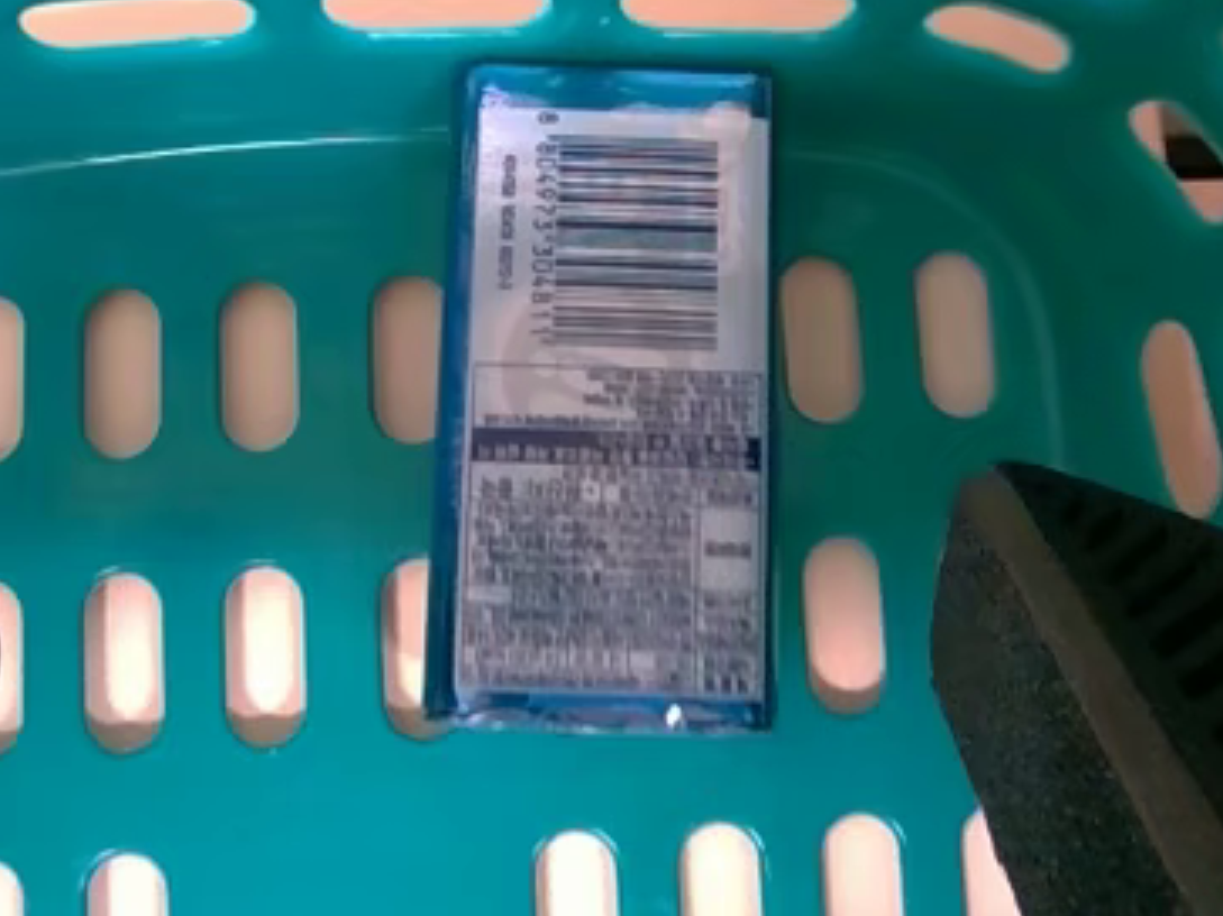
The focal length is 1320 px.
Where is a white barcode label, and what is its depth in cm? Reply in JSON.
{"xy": [611, 375], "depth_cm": 14.9}
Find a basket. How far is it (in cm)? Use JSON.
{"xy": [5, 156], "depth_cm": 17.3}
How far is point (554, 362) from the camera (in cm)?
15.0
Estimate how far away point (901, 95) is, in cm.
16.3
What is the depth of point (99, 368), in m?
0.17
